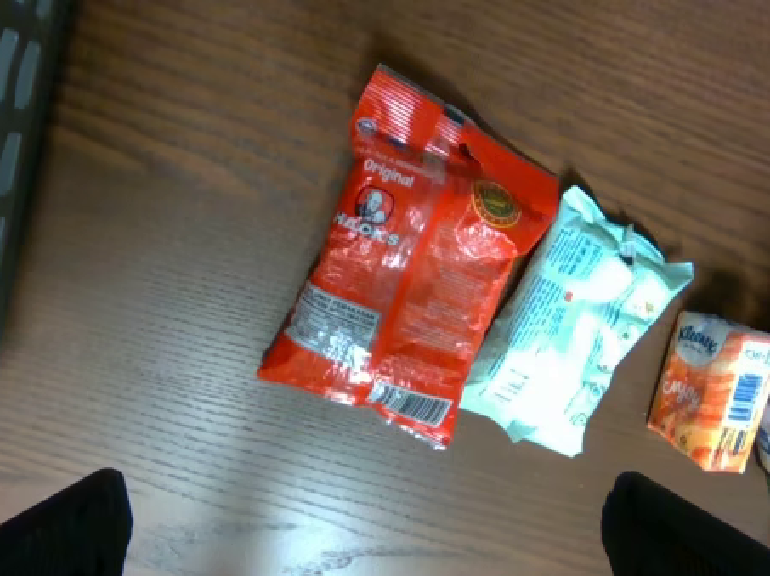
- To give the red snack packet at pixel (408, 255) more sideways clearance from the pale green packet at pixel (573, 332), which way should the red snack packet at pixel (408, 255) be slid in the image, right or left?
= left
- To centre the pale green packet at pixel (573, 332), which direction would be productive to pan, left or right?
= right
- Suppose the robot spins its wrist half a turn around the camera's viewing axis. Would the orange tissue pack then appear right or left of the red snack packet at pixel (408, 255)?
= left
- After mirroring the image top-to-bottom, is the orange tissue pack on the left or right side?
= right
